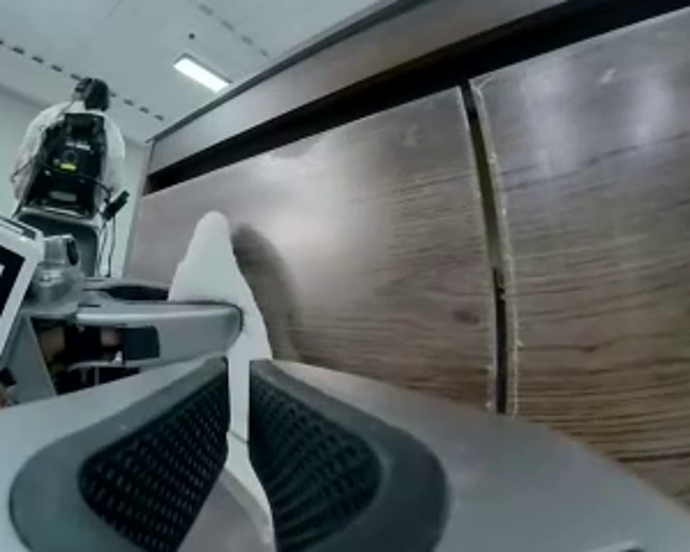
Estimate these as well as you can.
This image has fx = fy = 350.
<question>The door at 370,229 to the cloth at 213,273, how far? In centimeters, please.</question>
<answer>roughly 10.4 cm</answer>
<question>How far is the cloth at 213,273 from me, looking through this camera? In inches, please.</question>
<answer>roughly 8.6 in</answer>
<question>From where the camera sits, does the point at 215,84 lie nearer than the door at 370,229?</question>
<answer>no</answer>
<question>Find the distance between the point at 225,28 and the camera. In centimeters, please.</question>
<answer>roughly 238.6 cm</answer>
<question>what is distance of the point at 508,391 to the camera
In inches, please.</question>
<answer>roughly 6.8 in</answer>
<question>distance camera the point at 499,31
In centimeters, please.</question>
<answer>roughly 18.1 cm</answer>
